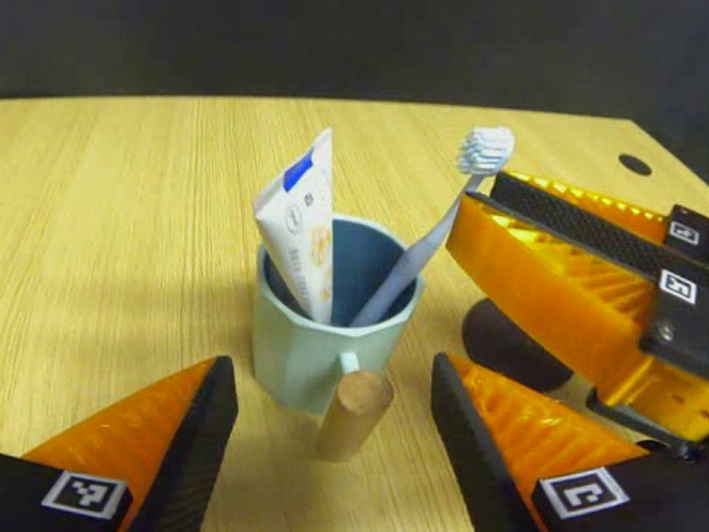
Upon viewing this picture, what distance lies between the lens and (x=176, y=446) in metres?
0.100

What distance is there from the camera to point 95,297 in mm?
264

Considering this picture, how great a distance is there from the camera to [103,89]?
1.432 ft

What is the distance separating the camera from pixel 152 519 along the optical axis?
2.85 inches

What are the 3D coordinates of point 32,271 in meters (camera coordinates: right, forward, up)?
(-0.214, 0.263, -0.015)

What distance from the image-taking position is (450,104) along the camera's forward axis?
1.852ft

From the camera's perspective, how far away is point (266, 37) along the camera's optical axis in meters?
0.431

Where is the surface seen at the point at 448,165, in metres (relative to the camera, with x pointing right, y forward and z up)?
(0.095, 0.454, 0.112)

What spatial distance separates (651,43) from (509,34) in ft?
0.907

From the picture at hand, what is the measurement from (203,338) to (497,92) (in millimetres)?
514

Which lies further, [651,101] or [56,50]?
[651,101]

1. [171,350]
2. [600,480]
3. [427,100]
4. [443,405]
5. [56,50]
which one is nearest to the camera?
[600,480]

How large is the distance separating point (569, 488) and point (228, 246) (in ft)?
0.947

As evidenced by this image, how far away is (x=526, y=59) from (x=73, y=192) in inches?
21.68

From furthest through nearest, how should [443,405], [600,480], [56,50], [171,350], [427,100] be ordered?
1. [427,100]
2. [56,50]
3. [171,350]
4. [443,405]
5. [600,480]

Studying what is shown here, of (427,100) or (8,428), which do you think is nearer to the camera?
(8,428)

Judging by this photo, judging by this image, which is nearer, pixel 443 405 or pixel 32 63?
pixel 443 405

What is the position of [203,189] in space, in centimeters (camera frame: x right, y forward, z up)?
(-12.2, 36.0, 6.8)

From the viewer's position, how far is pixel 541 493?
0.253 ft

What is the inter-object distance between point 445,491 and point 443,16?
1.673ft

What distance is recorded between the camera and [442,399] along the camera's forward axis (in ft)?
0.460

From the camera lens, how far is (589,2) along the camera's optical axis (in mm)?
455

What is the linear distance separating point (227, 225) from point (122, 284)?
0.096 meters
